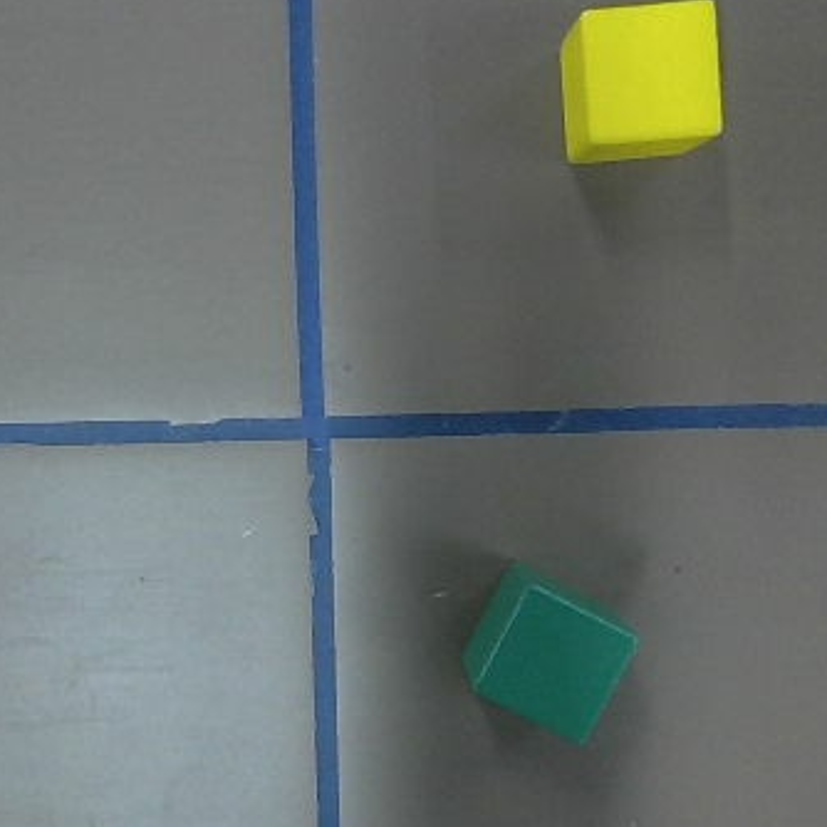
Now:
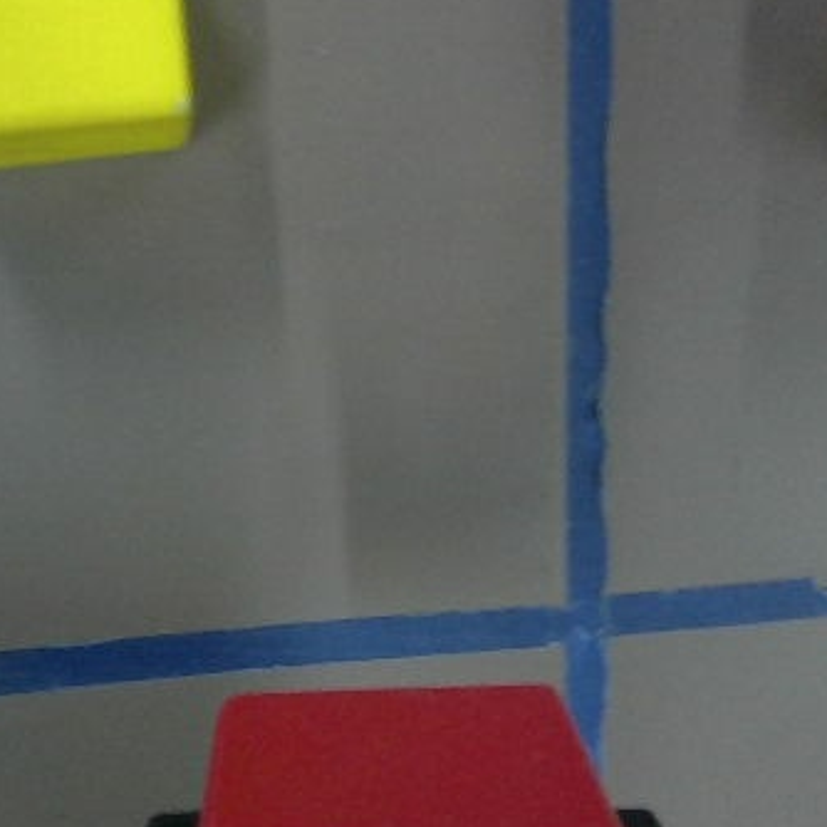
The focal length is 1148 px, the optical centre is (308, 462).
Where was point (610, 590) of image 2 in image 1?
out of view
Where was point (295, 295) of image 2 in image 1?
[739, 232]
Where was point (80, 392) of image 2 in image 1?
[627, 278]
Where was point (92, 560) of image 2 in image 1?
[626, 365]
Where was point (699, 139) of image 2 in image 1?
out of view
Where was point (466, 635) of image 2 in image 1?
[821, 415]
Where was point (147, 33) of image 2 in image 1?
[713, 101]
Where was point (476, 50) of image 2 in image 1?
out of view
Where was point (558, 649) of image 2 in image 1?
out of view
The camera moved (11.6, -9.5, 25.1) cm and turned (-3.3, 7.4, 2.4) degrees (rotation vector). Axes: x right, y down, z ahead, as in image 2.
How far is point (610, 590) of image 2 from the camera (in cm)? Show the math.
Same point in image 1: out of view, so can't triangulate
Estimated depth ≈ 26.2 cm
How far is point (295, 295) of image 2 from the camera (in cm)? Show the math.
Same point in image 1: (739, 232)
Lens distortion: small
Corrected for the turn = (739, 232) rotated by (3.3, -7.4, -2.4) degrees = (570, 158)
Shift in x = 570 - 295 = 275 px
Pixels from centre = 570 - 308 = 262 px
Depth = (focal length · move right - pixels from centre · move ahead) / shift = (1148 · 11.6 - 262 · 25.1) / 275 = (13316.8 - 6576.2) / 275 = 6740.6 / 275 = 24.5 cm
